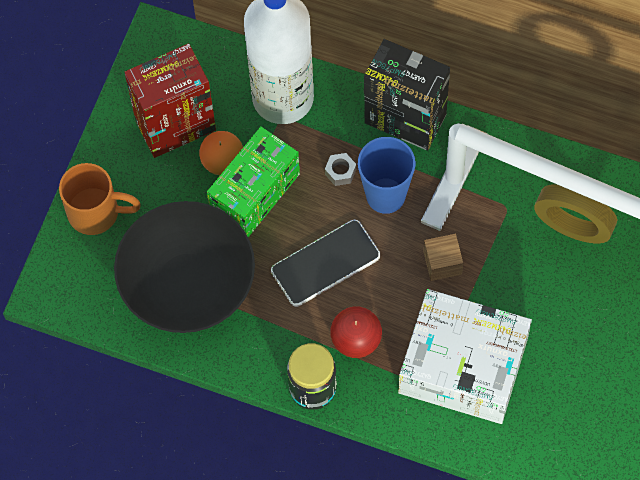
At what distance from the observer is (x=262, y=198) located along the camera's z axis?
9.999 ft

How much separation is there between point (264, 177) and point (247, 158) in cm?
3.7

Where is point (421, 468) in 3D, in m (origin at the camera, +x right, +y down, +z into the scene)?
(0.179, 0.404, 3.944)

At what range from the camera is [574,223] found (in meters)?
3.049

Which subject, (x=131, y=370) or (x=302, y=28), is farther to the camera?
(x=131, y=370)

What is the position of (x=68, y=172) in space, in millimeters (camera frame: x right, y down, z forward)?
(-344, -92, 3051)

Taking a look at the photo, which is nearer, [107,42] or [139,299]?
[139,299]

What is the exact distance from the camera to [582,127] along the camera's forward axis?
350.8cm

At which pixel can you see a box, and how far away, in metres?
[464, 356], 2.945 metres

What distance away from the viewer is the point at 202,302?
3064mm

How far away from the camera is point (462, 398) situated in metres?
2.946

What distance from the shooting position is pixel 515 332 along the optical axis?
2.956 m

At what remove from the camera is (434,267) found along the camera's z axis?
119.40 inches

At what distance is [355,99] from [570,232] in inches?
14.64

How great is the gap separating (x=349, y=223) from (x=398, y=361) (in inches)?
8.26

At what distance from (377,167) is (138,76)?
1.164 ft

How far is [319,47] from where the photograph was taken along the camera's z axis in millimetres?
3585
